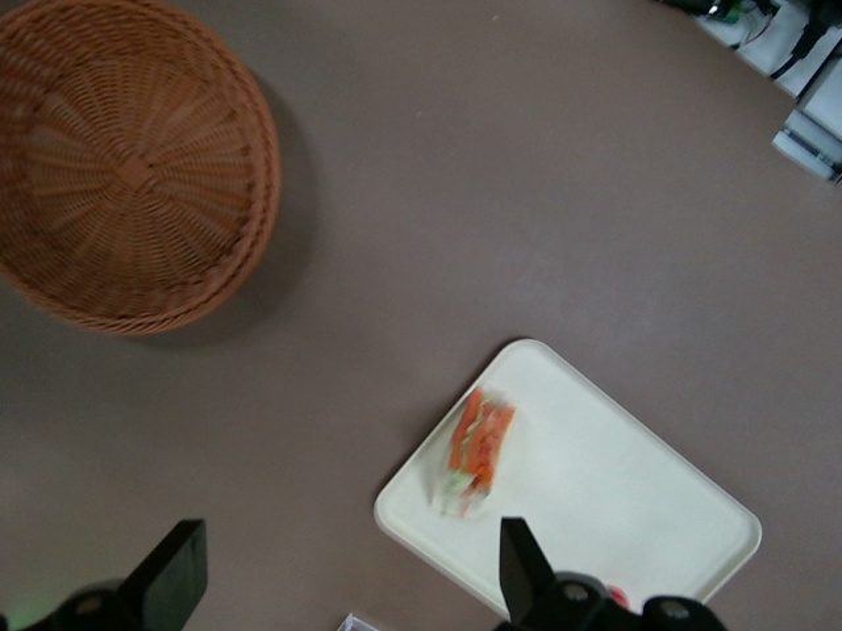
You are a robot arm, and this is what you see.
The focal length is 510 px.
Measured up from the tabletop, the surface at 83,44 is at 0.9 inches.
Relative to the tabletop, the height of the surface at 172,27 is 1.9 inches.
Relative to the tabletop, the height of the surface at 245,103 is 1.8 inches.
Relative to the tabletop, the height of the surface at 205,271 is 0.7 inches.
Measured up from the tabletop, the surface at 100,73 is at 0.6 inches.
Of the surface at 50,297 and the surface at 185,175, the surface at 50,297 is higher.
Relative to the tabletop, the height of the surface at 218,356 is 0.0 inches.
